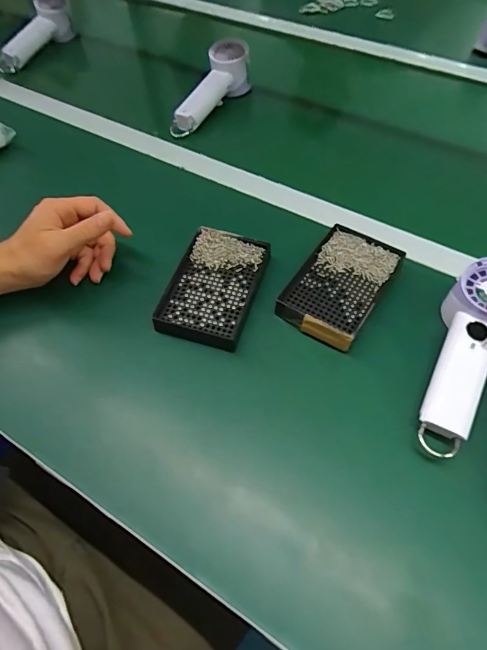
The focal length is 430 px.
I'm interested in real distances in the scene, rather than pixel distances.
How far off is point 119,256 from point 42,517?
1.018ft

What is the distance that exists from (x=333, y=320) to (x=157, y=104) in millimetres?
765

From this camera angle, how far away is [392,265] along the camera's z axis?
18.62 inches

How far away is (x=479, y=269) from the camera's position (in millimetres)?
416

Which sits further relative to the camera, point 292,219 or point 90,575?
point 292,219

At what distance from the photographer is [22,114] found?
71.0 cm

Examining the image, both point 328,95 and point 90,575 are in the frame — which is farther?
point 328,95

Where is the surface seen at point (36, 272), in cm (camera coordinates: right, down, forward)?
(-20.9, -5.3, 42.9)

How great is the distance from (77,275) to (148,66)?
595 millimetres

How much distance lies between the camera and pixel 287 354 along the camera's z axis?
1.425 feet

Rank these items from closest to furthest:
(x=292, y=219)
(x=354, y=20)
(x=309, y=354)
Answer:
(x=309, y=354), (x=292, y=219), (x=354, y=20)

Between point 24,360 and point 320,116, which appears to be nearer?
point 24,360

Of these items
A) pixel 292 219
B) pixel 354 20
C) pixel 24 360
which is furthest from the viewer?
pixel 354 20

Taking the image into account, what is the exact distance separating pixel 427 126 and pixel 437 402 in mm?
762

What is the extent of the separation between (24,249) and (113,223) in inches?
3.59

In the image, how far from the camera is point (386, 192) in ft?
2.63

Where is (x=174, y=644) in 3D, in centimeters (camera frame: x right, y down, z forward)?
(-7.4, 34.2, 45.5)

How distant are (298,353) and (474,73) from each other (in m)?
0.71

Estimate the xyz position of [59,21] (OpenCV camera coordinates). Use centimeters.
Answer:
(-34.7, -57.3, 80.3)

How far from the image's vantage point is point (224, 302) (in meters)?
0.45

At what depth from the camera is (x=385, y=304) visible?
1.466 feet

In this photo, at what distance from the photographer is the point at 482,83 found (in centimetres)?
78.9

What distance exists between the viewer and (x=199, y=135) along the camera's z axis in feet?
2.26
